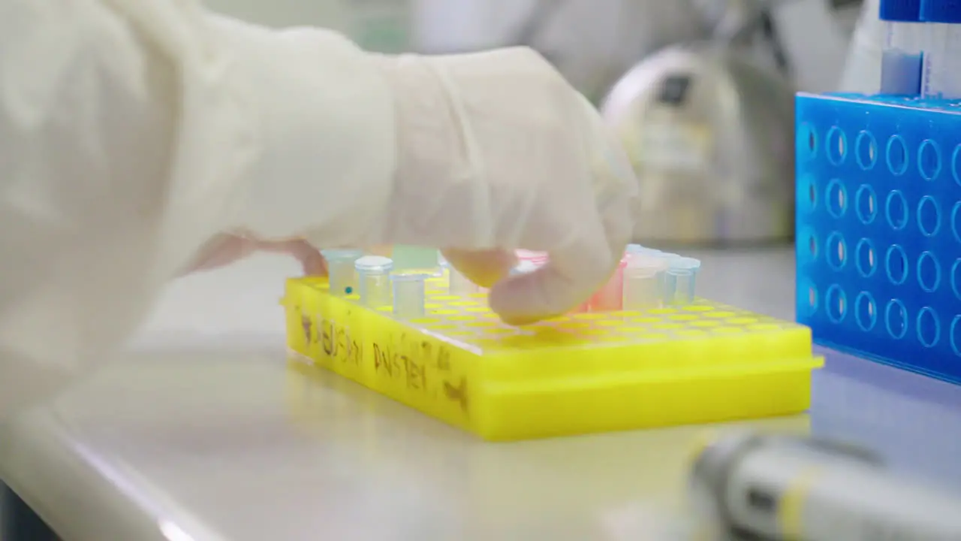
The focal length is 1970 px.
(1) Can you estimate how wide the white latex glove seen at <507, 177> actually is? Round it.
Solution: 9 cm
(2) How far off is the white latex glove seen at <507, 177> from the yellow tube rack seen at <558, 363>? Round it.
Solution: 6 cm
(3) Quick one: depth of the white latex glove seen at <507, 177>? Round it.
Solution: 60 cm
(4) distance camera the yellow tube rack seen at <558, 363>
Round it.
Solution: 60 cm
